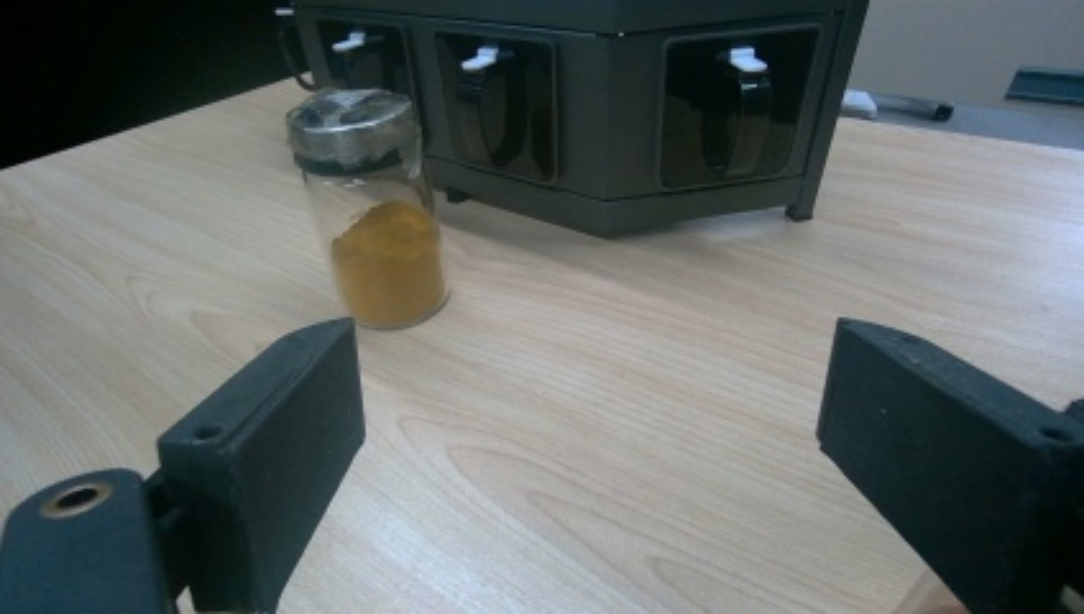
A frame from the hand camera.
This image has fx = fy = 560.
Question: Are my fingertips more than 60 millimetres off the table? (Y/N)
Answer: Y

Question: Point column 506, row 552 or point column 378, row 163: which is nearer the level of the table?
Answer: point column 506, row 552

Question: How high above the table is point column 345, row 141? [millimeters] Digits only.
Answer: 101

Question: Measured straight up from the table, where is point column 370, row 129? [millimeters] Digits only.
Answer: 105

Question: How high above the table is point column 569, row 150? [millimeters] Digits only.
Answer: 59

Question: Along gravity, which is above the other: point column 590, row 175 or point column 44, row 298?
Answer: point column 590, row 175

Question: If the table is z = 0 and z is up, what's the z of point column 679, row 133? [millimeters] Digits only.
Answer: 69

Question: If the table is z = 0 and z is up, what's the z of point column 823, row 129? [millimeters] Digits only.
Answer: 63

